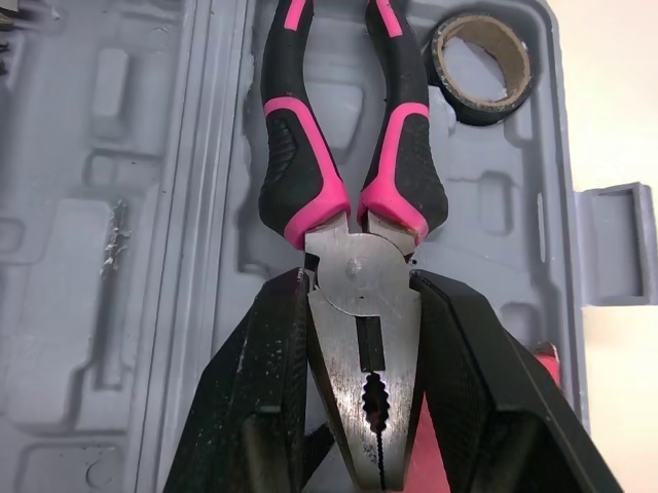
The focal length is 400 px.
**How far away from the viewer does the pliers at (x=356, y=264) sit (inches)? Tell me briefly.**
3.5 in or so.

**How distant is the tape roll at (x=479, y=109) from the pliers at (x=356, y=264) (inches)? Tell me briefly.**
Estimated: 3.5 in.

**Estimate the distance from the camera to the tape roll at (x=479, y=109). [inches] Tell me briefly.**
Approximately 5.6 in.

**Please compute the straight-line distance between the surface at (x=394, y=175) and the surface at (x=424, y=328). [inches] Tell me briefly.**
roughly 1.5 in

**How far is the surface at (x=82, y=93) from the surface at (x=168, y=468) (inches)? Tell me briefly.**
Somewhere around 4.7 in.

